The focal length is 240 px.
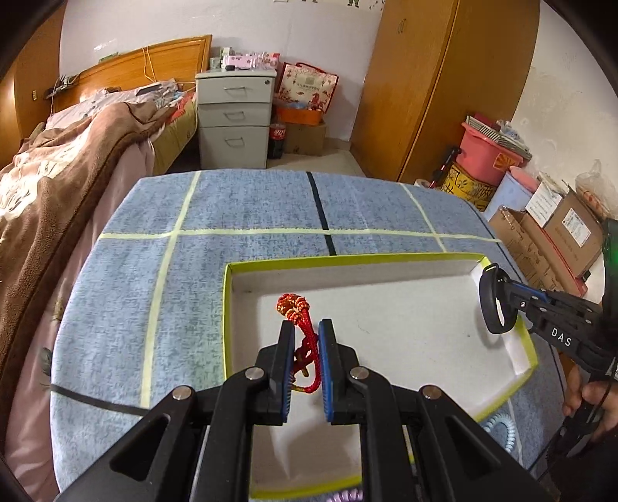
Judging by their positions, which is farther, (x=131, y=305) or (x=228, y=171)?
(x=228, y=171)

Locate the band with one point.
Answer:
(496, 301)

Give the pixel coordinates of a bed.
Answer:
(58, 162)

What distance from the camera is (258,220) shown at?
0.794ft

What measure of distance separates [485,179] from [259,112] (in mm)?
1125

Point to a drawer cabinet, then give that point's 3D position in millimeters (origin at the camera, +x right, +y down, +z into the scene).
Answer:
(233, 115), at (-360, -758, 985)

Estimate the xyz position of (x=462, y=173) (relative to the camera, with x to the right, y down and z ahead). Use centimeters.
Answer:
(70.2, -41.1, 83.1)

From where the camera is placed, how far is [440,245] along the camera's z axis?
270 millimetres

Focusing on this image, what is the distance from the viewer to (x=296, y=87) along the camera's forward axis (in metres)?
1.141

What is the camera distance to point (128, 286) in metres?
0.164

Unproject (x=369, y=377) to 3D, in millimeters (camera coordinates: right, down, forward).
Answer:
(21, 37, 70)

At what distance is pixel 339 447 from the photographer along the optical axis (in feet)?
0.389

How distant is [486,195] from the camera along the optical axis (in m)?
0.840

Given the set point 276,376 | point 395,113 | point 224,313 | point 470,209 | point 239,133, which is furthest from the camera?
point 239,133

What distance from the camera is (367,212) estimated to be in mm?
278

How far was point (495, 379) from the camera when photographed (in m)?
0.157

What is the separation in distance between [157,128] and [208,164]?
50.2 cm

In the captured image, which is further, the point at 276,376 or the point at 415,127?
the point at 415,127

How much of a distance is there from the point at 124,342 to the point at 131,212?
16.3cm

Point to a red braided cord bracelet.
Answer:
(299,309)

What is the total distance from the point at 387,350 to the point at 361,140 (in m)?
1.543
